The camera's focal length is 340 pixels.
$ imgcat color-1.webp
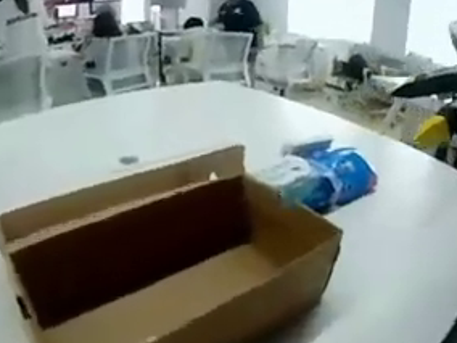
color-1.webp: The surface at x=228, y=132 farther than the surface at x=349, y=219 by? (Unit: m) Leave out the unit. 0.313
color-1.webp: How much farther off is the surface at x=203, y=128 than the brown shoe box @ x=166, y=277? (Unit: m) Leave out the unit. 0.476
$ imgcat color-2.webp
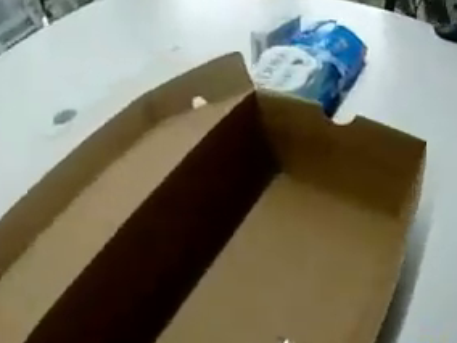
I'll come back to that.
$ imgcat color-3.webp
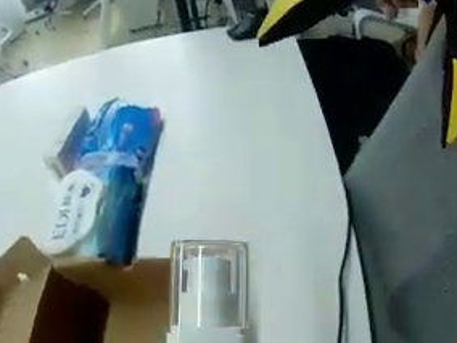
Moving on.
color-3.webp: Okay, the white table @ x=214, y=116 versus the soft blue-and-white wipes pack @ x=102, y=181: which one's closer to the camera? soft blue-and-white wipes pack
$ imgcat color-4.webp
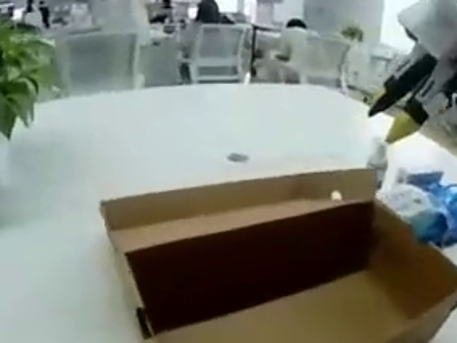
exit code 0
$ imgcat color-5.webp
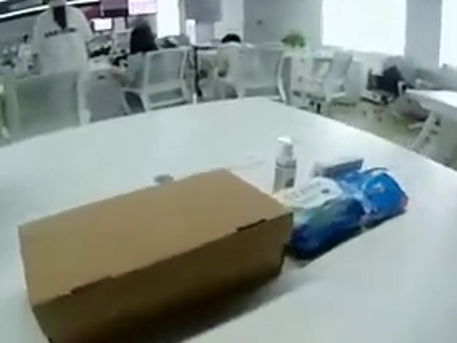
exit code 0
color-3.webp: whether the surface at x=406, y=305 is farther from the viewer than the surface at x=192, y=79 No
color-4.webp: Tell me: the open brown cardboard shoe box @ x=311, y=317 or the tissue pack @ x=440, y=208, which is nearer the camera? open brown cardboard shoe box
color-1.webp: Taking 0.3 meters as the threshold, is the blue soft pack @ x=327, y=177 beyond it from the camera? Yes
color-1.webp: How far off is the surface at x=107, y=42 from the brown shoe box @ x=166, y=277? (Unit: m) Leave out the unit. 2.646
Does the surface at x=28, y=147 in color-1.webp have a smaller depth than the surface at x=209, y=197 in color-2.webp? No
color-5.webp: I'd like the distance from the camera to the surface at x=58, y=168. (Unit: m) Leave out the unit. 0.756
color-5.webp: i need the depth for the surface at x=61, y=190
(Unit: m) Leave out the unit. 0.642
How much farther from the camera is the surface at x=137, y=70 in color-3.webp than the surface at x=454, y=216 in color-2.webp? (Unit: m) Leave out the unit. 0.411
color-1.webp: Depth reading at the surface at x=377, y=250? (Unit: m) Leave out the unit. 0.444
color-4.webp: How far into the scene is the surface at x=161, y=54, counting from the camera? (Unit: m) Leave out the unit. 2.940
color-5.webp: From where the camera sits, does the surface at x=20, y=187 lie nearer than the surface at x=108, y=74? Yes
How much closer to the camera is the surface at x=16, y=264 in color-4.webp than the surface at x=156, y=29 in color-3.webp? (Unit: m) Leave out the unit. 2.404
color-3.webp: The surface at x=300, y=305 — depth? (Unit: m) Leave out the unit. 0.314
